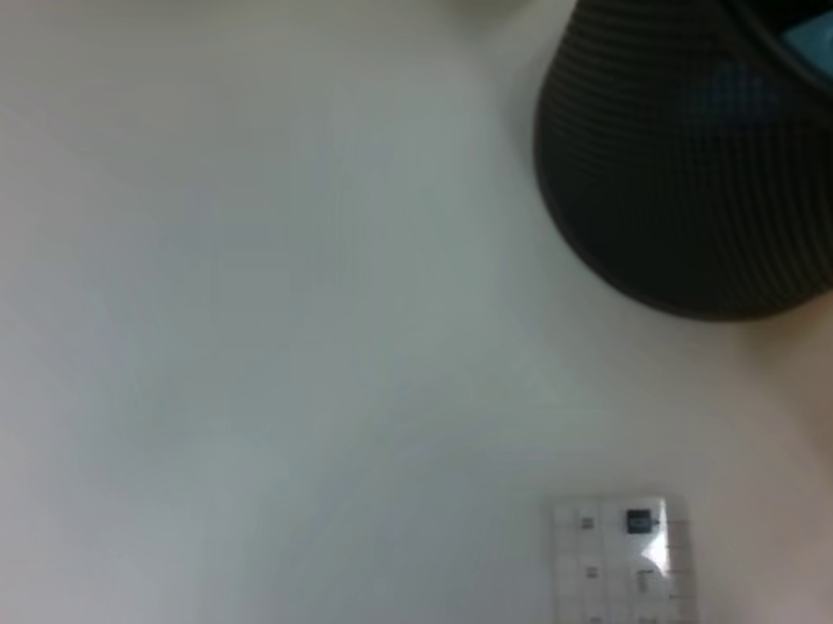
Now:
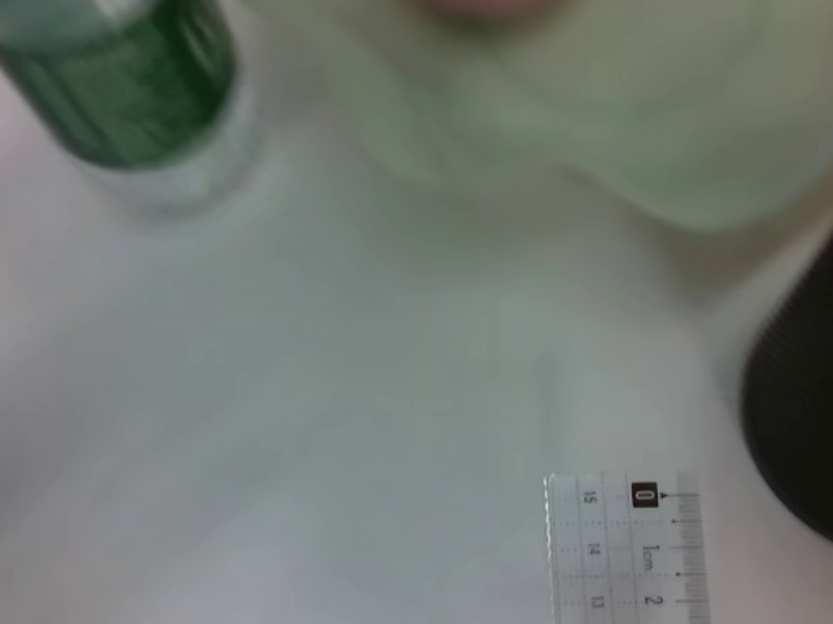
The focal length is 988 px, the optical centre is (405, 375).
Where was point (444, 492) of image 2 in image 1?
[201, 324]
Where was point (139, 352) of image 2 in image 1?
out of view
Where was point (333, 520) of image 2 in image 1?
[61, 371]
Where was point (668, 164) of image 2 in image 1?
out of view
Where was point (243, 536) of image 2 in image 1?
out of view
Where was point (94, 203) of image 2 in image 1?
out of view
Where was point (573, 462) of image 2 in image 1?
[359, 274]
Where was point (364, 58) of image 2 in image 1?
out of view
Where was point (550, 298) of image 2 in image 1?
[317, 67]
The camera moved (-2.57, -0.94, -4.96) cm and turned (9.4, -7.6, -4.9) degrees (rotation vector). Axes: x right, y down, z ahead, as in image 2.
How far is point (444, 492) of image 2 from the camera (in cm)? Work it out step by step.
Same point in image 1: (201, 324)
Lens distortion: small
With the camera's turn undone = (201, 324) rotated by (-9.4, 7.6, 4.9) degrees = (332, 475)
Parallax in x = 332 - 444 = -112 px
Pixels from centre = 332 - 405 = -73 px
Depth = (focal length * move right - pixels from centre * move ahead) / parallax = (988 * (-2.57) - (-73) * (-4.96)) / (-112) = (-2539.16 - 362.08) / (-112) = -2901.24 / (-112) = 25.9 cm
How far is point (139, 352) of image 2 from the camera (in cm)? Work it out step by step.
Same point in image 1: out of view, so can't triangulate
Depth by eye: about 28.0 cm
